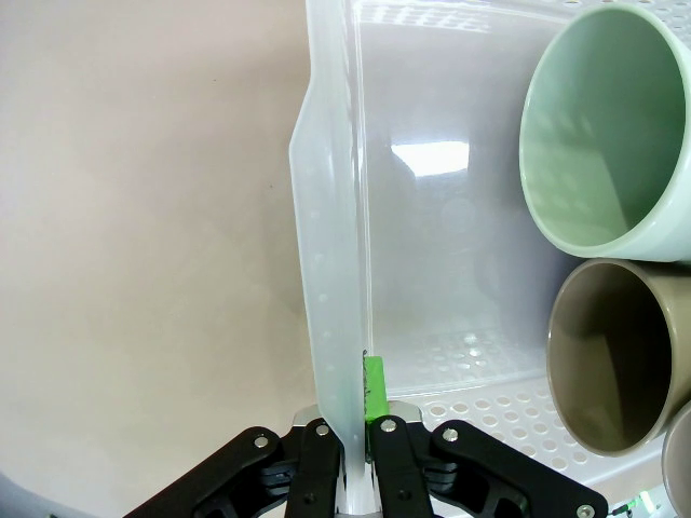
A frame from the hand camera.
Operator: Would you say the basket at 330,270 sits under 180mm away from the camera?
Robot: yes
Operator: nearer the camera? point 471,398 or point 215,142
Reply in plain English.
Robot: Looking at point 471,398 and point 215,142, the camera sits closer to point 215,142.
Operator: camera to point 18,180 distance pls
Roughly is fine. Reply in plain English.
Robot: From the lens, point 18,180 is about 162mm away.
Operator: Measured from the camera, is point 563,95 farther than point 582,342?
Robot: no
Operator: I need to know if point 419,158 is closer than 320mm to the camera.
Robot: yes
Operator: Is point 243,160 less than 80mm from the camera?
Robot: no
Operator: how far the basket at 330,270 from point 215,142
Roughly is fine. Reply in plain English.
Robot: A string stretched from the basket at 330,270 to point 215,142 would measure 100mm.
